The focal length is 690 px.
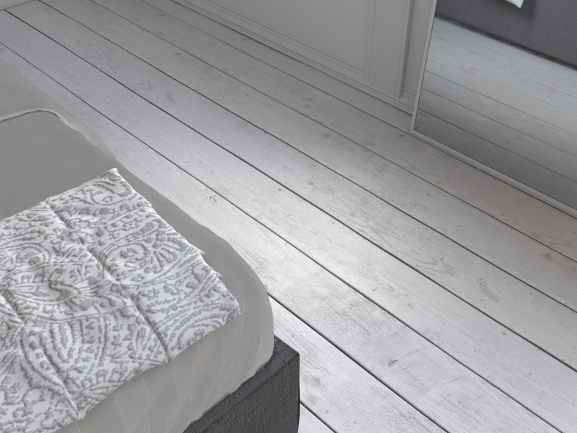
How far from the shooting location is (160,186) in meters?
2.16

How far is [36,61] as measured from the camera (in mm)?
2783

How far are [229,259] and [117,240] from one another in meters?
0.19

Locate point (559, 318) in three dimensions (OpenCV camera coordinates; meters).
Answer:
(0.69, 0.26, 1.75)

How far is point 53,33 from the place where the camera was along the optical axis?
298 cm

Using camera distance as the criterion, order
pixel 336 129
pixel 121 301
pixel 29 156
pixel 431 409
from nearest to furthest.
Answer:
pixel 121 301 < pixel 29 156 < pixel 431 409 < pixel 336 129

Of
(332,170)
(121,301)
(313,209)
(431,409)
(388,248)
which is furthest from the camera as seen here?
(332,170)

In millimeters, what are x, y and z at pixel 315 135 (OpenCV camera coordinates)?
(94, -283, 2379)

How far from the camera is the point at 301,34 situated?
2761 mm

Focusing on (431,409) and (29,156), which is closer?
(29,156)

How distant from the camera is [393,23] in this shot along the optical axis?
7.76 feet

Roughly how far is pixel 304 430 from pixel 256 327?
0.45 metres

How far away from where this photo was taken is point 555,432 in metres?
1.51

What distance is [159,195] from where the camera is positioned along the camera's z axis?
1309 mm

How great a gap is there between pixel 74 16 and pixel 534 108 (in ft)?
6.94

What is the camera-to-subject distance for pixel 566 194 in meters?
2.05

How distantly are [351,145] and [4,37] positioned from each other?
1.66 meters

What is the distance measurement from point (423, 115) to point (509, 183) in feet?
1.22

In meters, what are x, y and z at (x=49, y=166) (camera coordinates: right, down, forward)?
(-0.46, -0.10, 1.34)

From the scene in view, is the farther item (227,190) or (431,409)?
(227,190)

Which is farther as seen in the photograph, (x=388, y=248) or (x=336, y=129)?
(x=336, y=129)

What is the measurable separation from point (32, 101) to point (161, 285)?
2.40 feet

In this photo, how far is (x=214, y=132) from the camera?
7.84 feet
